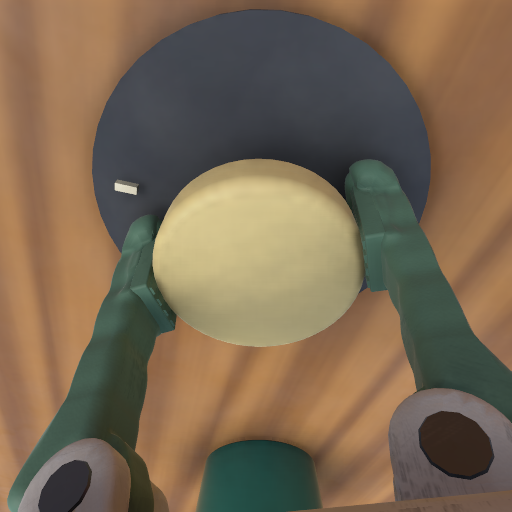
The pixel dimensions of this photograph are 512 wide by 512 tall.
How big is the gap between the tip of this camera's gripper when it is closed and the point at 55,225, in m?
0.098

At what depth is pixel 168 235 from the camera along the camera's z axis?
0.098 meters

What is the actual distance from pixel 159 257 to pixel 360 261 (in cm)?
5.9

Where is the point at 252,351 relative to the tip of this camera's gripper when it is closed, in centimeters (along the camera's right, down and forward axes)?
(-0.3, 7.0, 7.9)

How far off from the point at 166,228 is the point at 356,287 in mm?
59

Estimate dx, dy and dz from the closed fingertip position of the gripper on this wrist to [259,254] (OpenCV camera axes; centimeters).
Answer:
(0.0, 1.2, -3.4)

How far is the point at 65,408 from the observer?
0.078 metres

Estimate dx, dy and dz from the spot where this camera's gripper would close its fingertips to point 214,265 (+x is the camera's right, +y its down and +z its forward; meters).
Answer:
(-0.013, 0.015, -0.031)

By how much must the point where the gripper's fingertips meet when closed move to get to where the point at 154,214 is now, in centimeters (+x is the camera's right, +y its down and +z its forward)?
(-4.2, -0.5, 0.7)

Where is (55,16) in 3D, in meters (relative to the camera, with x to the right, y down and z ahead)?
(-0.066, -0.078, 0.115)

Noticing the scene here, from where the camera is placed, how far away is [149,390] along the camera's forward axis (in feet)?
0.789

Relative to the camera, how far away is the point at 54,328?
205mm

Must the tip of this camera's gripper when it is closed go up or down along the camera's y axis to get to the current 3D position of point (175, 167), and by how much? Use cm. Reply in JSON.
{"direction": "up", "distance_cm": 2.1}

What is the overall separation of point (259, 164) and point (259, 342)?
0.204 feet

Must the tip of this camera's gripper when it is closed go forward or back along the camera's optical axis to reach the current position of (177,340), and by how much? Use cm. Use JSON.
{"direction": "forward", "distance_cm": 7.4}

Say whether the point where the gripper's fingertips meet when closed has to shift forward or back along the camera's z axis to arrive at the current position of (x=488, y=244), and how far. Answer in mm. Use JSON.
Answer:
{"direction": "forward", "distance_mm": 30}

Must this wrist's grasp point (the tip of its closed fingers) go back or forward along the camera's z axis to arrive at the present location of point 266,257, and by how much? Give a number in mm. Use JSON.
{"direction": "back", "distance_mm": 33}

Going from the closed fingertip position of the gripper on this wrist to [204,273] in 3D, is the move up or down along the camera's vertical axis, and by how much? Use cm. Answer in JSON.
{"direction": "down", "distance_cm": 1.7}

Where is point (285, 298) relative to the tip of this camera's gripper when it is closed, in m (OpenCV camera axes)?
(0.008, 0.026, -0.024)

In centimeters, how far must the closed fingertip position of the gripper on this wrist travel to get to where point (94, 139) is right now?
7.3
